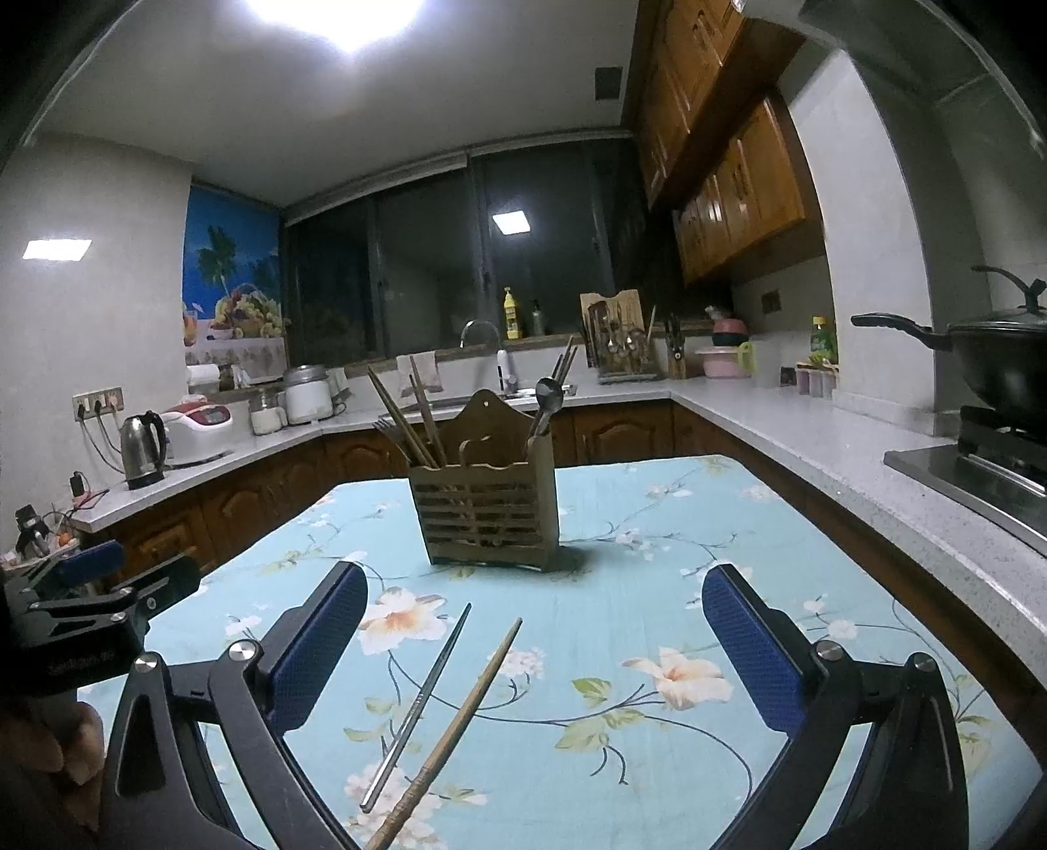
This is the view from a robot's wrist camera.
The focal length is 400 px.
Assuming identical actual sizes, which would cover fewer pixels: the wooden chopstick at [445, 748] or the rice cooker at [307, 388]?

the rice cooker

A laser rangefinder at the camera fires one pulse that strikes both the rice cooker at [307, 388] and the wooden chopstick at [445, 748]. Does the reflection off the rice cooker at [307, 388] come back later?

yes

